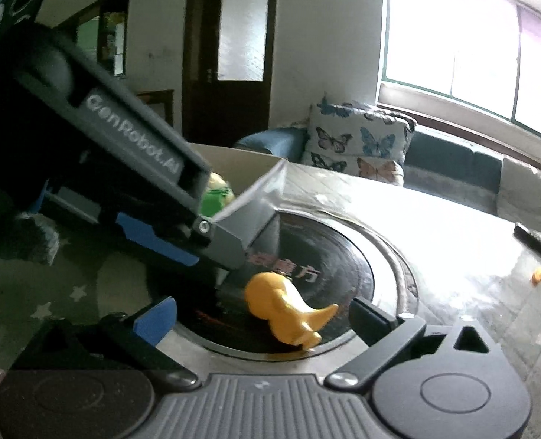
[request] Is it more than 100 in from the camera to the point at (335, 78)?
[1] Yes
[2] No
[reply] 2
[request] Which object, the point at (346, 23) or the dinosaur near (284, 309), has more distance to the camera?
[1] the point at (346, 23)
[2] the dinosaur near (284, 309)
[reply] 1
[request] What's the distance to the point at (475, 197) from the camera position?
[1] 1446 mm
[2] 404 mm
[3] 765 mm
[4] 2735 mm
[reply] 1
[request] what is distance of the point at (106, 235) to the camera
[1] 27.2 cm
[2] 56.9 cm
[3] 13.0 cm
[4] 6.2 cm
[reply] 3
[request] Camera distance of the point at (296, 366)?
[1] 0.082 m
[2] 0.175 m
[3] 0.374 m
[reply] 2
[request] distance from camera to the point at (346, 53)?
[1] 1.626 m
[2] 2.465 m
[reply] 1
